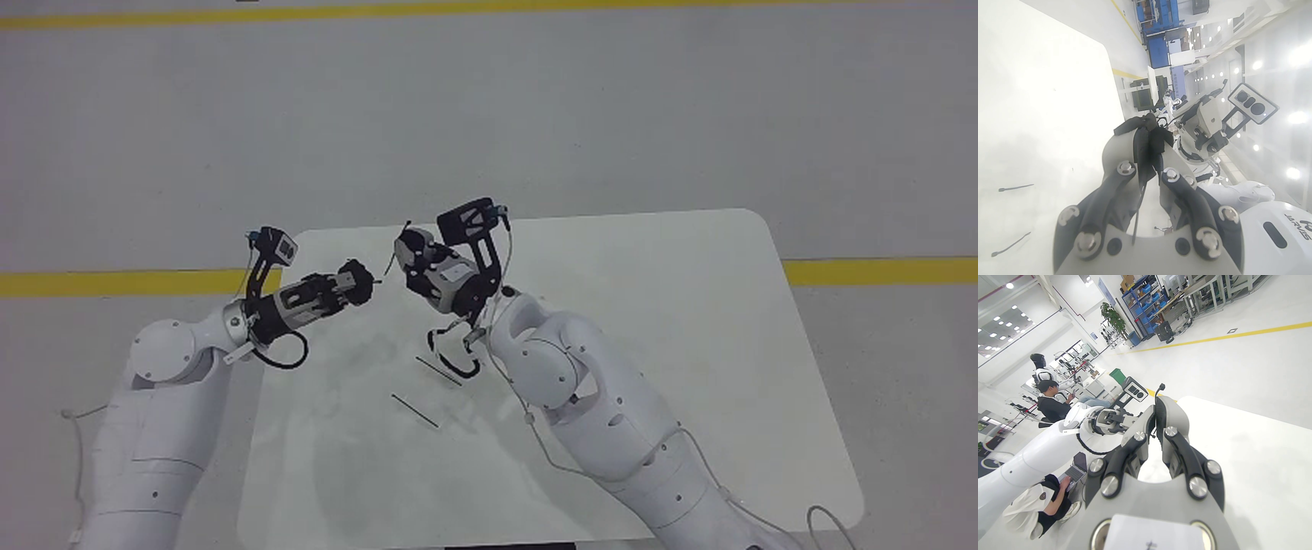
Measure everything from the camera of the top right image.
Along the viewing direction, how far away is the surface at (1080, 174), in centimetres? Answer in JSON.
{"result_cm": 46.1}
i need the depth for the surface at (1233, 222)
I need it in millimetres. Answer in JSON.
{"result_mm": 68}
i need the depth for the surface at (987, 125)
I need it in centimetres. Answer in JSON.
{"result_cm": 25.6}
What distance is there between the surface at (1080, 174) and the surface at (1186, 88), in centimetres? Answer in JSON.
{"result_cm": 694.3}
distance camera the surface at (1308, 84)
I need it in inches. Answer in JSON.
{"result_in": 143.3}
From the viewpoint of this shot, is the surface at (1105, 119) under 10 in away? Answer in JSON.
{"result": false}
